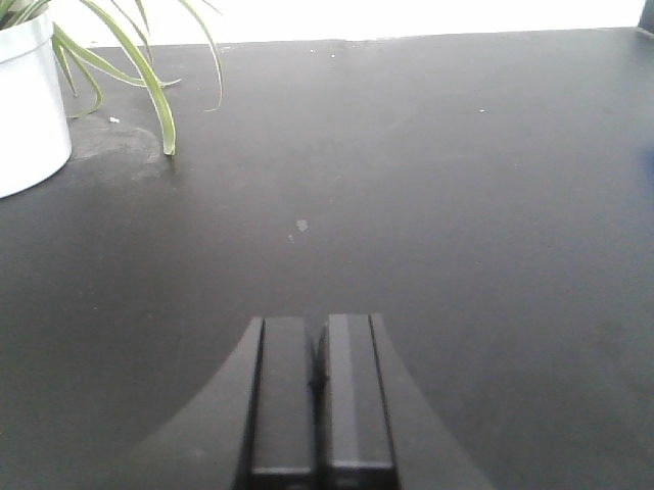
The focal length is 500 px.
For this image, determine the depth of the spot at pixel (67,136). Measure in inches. About 18.6 in
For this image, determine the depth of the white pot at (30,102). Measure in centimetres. About 40.4 cm
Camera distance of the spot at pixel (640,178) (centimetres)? About 41.4 cm
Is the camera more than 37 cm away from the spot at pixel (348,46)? Yep
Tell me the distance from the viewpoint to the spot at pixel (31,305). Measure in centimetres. About 32.1 cm
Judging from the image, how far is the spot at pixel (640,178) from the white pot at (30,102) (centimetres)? About 49.9 cm
